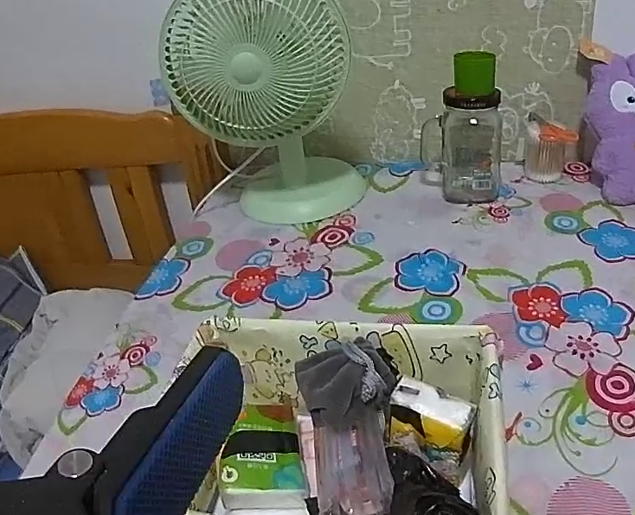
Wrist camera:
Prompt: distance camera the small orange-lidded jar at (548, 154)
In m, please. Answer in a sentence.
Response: The estimated depth of the small orange-lidded jar at (548, 154) from the camera is 0.66 m.

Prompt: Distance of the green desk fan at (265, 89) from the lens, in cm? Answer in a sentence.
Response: From the viewpoint of this photo, the green desk fan at (265, 89) is 55 cm away.

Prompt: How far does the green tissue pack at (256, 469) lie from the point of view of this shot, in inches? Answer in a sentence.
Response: From where the picture was taken, the green tissue pack at (256, 469) is about 12 in away.

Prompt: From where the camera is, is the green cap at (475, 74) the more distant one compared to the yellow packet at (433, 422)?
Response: yes

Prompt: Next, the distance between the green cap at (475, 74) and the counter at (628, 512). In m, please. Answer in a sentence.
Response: Going straight from the green cap at (475, 74) to the counter at (628, 512) covers 0.50 m.

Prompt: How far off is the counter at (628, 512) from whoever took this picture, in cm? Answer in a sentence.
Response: From where the picture was taken, the counter at (628, 512) is about 28 cm away.

